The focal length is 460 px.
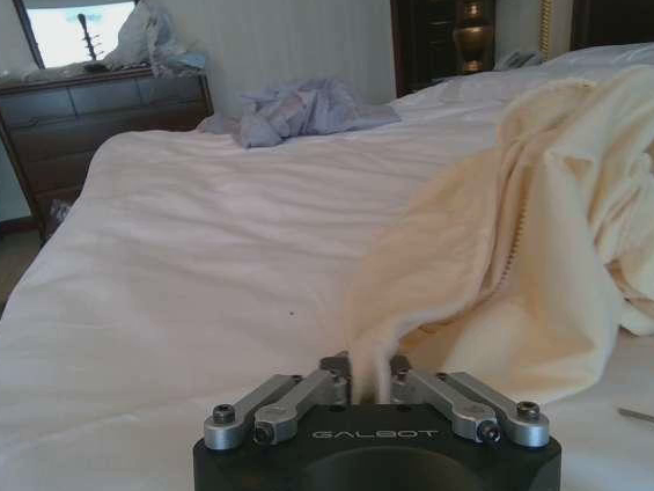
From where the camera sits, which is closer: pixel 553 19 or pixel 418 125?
pixel 418 125

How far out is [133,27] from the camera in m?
2.669

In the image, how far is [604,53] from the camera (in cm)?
169.5

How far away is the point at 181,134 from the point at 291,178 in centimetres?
89.2

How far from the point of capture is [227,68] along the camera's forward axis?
3303 millimetres

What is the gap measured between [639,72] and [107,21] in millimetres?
3367

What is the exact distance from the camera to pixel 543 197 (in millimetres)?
205

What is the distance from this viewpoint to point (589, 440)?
168mm

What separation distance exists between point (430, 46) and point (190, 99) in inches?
74.86

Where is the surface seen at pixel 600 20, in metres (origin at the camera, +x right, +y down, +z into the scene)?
(1.205, -0.994, 2.010)

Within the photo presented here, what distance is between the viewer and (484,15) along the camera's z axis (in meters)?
2.449

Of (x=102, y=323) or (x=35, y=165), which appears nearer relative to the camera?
(x=102, y=323)

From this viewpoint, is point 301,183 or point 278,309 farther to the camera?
point 301,183

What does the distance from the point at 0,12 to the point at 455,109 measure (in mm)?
2893

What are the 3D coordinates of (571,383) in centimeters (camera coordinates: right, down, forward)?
(10.1, 5.7, 18.3)

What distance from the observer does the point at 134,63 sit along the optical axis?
270.3 cm

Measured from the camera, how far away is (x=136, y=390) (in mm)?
219

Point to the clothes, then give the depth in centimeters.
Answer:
[566,233], 19.9 centimeters
